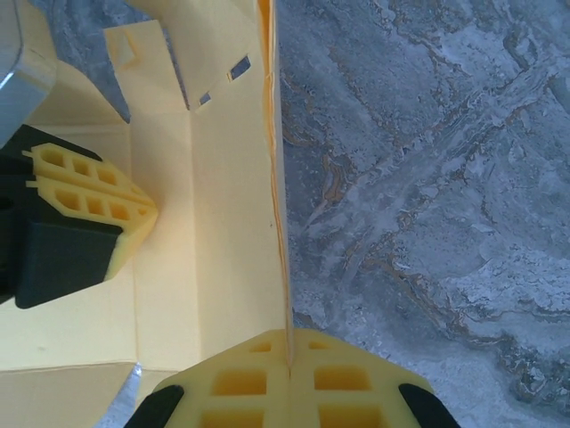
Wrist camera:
Which of the spot at pixel (87, 79) and the spot at pixel (541, 374) is the camera farther from?
A) the spot at pixel (541, 374) B) the spot at pixel (87, 79)
A)
Which of the spot at pixel (240, 391) and the spot at pixel (513, 68) is the camera farther from?
A) the spot at pixel (240, 391) B) the spot at pixel (513, 68)
B)
Which of the spot at pixel (175, 33) and the spot at pixel (301, 126) is the camera farther from?
A) the spot at pixel (175, 33) B) the spot at pixel (301, 126)
B)
What's the depth to the spot at pixel (472, 162)?
A) 0.221 m B) 0.436 m C) 0.112 m
A)
Any idea how far the spot at pixel (541, 374) is from the spot at pixel (513, 68)?
A) 0.130 m B) 0.203 m
B)
